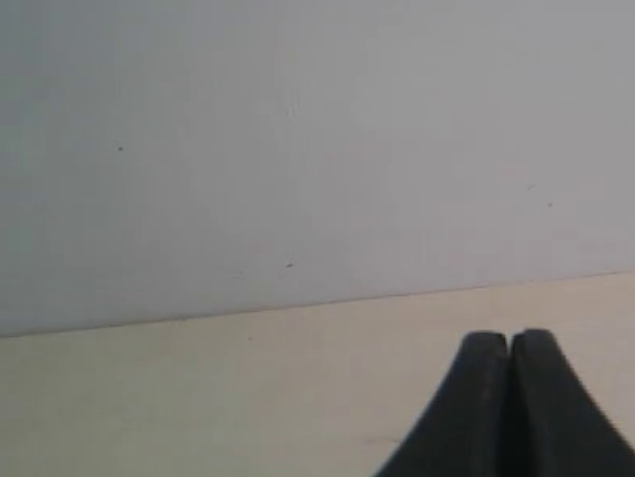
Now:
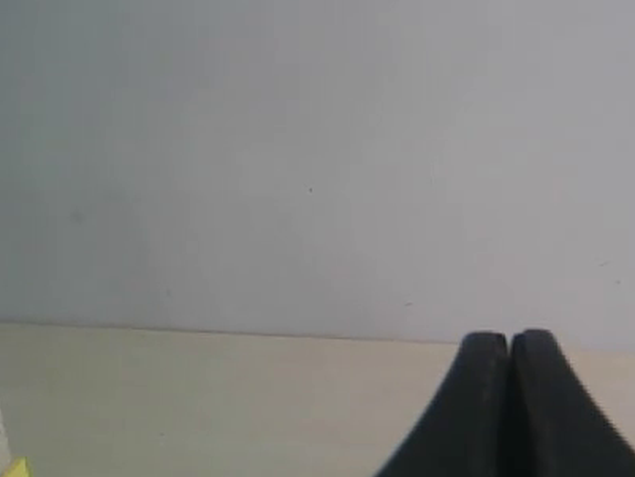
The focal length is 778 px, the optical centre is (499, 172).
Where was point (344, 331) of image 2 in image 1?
[215, 310]
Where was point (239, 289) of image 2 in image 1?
[62, 284]
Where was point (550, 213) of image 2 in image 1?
[452, 140]
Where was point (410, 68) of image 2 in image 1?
out of view
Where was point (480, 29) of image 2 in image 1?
out of view
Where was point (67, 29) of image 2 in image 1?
out of view
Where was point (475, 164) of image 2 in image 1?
[343, 92]
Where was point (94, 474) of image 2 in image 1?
out of view
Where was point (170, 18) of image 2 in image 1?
out of view
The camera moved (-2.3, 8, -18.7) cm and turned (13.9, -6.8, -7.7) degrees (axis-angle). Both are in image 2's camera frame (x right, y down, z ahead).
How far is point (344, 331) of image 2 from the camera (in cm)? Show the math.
Match in image 1: (215, 310)
Lens distortion: small
With the camera's turn undone = (215, 310) rotated by (-13.9, 6.8, 7.7) degrees = (271, 472)
Disparity in y = 472 − 331 = 141 px
Pixels from centre = 472 − 172 = 300 px
Depth = (focal length × move down − pixels from centre × move ahead) ÷ disparity = (778 × 8 − 300 × (-18.7)) ÷ 141 = (6224 − (-5610)) ÷ 141 = 11834 ÷ 141 = 83.9 cm
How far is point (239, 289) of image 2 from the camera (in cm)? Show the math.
Match in image 1: (62, 284)
Lens distortion: small
With the camera's turn undone = (62, 284) rotated by (-13.9, 6.8, 7.7) degrees = (133, 419)
Disparity in y = 419 − 289 = 130 px
Pixels from centre = 419 − 172 = 247 px
Depth = (focal length × move down − pixels from centre × move ahead) ÷ disparity = (778 × 8 − 247 × (-18.7)) ÷ 130 = (6224 − (-4618.9)) ÷ 130 = 10842.9 ÷ 130 = 83.4 cm
